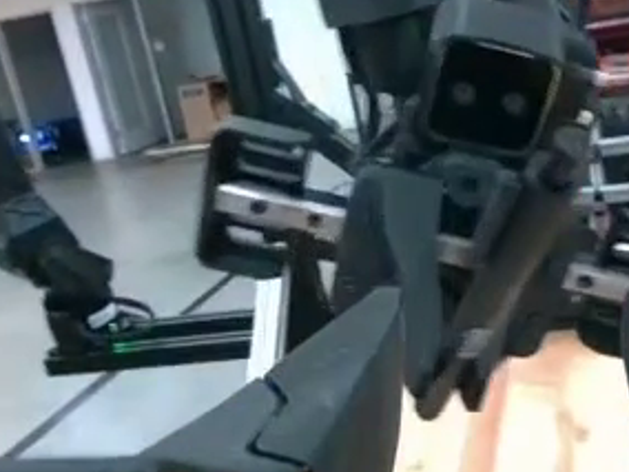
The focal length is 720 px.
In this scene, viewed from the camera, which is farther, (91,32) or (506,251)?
(91,32)

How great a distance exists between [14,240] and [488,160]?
55.0cm

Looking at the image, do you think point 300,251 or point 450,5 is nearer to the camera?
point 450,5

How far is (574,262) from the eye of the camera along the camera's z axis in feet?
0.852

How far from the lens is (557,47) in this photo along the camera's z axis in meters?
0.239

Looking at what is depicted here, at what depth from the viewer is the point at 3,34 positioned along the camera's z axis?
5098mm

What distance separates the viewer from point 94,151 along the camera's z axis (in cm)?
527.3

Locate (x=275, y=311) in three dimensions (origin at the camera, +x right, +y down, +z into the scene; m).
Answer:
(-0.029, 0.062, 0.615)

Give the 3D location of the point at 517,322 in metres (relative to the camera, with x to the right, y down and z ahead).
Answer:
(0.072, 0.031, 0.247)

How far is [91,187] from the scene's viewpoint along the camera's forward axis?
5.497 meters

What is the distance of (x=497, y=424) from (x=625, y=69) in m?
1.761

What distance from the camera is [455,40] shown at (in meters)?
0.239

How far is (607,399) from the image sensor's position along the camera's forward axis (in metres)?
0.471

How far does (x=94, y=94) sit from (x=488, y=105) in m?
5.237

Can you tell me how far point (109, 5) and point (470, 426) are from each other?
5061mm

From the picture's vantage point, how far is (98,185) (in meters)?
5.499

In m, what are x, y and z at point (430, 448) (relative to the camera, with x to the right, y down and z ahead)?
(0.078, 0.141, 0.477)

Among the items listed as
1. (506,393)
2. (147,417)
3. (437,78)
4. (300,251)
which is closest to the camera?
(437,78)

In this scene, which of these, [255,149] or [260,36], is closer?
[255,149]

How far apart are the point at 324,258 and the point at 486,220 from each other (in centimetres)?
7.6

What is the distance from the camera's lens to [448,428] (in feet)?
1.619

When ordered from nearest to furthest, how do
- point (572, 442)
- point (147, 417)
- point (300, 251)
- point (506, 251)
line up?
point (506, 251)
point (300, 251)
point (572, 442)
point (147, 417)

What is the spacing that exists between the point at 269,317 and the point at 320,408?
0.547 m
